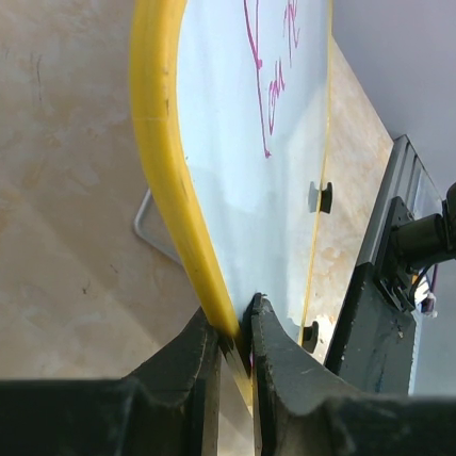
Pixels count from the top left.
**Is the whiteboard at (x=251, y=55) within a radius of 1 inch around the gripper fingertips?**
No

